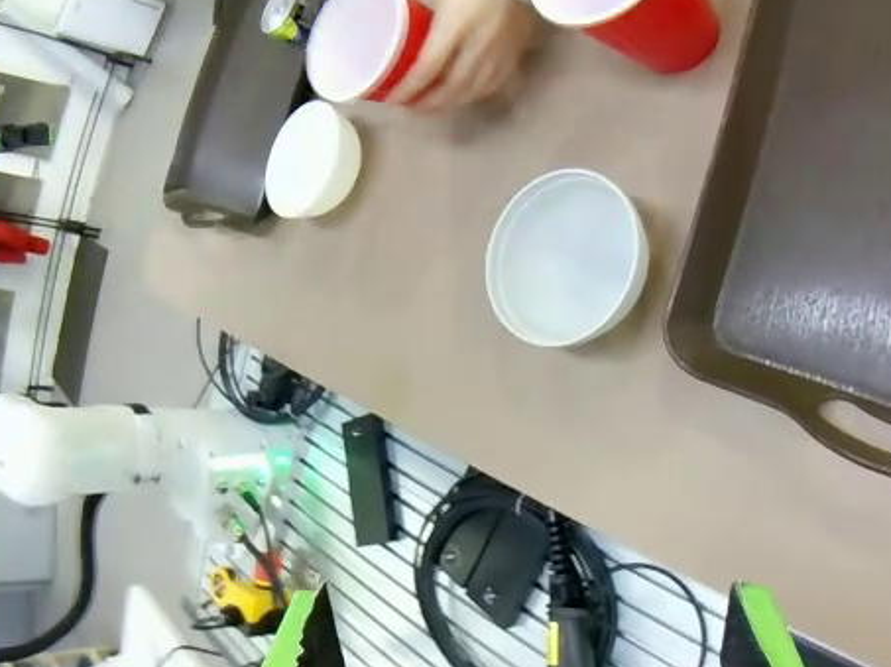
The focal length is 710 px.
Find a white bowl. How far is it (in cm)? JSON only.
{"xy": [565, 258], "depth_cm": 47.9}
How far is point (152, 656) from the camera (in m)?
1.02
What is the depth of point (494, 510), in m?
0.68
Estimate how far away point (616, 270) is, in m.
0.46
